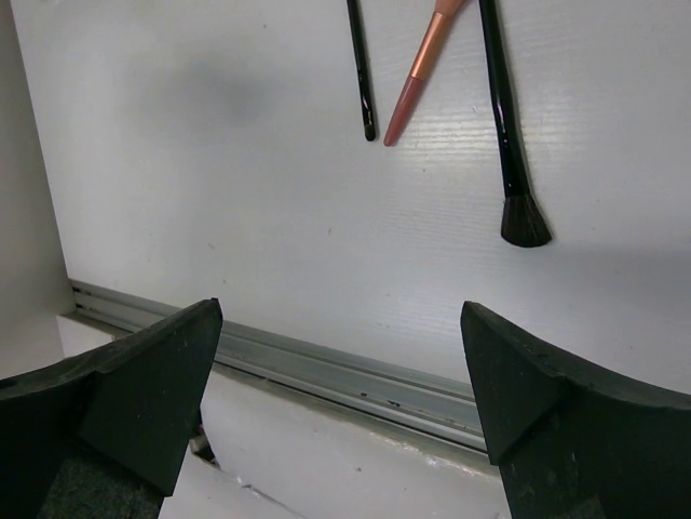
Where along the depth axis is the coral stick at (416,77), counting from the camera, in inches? 11 inches
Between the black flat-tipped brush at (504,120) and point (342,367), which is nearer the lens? the black flat-tipped brush at (504,120)
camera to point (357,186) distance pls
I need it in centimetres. 33 centimetres
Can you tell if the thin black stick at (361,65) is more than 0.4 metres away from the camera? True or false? false
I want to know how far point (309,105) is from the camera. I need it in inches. 13 inches
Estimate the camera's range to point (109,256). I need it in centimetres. 59 centimetres
